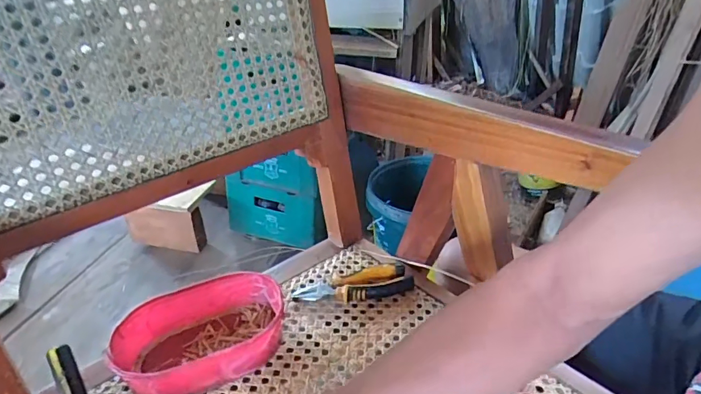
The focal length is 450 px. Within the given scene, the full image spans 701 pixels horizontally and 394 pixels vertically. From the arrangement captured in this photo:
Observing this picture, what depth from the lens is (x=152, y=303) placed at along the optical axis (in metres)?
0.54

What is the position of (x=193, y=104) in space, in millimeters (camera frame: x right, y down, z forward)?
(-179, -105, 507)

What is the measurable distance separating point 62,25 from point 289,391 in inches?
17.04

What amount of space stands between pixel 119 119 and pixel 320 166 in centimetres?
27.4

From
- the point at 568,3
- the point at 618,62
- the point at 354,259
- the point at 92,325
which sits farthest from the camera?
the point at 568,3

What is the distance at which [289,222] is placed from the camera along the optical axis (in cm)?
138.9

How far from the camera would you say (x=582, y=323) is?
1.097 feet

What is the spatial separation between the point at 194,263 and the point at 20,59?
1.06m

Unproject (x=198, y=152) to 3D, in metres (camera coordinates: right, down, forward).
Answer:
(-0.178, -0.053, 0.524)

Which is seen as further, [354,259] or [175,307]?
[354,259]

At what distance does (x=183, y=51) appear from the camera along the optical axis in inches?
19.25

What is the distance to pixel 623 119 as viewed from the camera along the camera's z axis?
1712 mm

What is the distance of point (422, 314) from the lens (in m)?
0.59

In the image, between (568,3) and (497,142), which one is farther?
(568,3)

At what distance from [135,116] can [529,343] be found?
0.43 meters

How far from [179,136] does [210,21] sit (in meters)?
0.13

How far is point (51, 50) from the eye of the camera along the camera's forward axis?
41.3 centimetres

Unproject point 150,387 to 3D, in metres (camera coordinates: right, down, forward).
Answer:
(-0.205, 0.195, 0.466)

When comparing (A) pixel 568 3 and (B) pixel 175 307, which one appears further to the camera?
(A) pixel 568 3

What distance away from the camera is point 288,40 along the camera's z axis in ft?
1.87

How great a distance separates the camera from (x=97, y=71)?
44.0cm

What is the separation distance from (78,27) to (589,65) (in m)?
2.36

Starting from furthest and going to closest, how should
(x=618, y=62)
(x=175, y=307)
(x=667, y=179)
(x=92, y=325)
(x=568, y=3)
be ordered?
1. (x=568, y=3)
2. (x=618, y=62)
3. (x=92, y=325)
4. (x=175, y=307)
5. (x=667, y=179)
